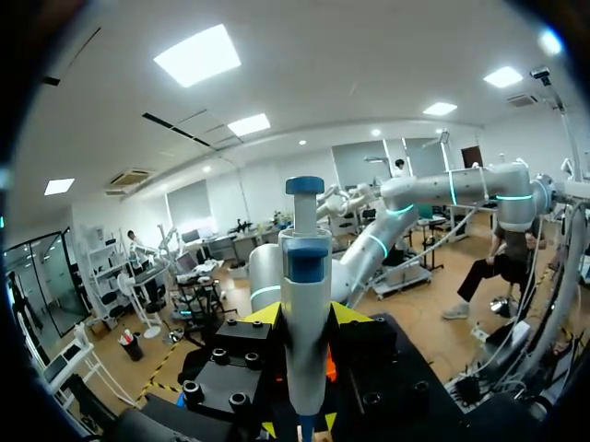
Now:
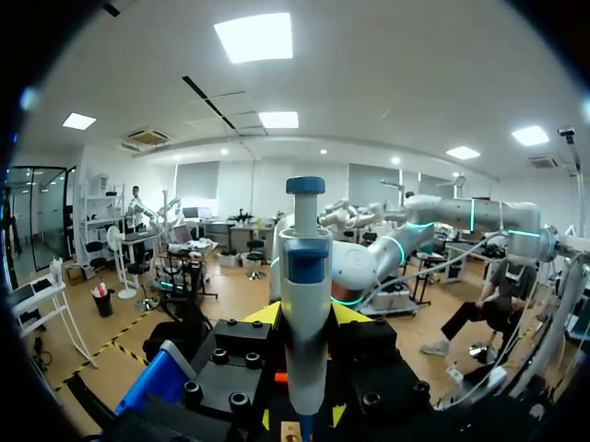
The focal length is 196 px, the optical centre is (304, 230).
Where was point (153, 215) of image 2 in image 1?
[155, 252]
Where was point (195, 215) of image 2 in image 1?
[197, 236]
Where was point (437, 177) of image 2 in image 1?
[421, 137]
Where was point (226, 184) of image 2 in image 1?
[217, 199]
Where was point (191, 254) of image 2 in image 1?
[200, 280]
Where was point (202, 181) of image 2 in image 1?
[194, 203]
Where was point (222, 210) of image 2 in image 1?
[221, 224]
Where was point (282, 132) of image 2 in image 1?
[256, 135]
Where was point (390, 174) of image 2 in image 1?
[374, 146]
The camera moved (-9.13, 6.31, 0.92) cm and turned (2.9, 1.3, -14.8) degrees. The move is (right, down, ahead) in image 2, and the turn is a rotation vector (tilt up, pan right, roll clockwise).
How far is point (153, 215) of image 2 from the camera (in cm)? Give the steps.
Same point in image 1: (155, 252)
Lens distortion: too large to triangulate
Depth: about 206.3 cm
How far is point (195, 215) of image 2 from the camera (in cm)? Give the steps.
Same point in image 1: (197, 236)
Lens distortion: too large to triangulate
Depth: about 514.5 cm
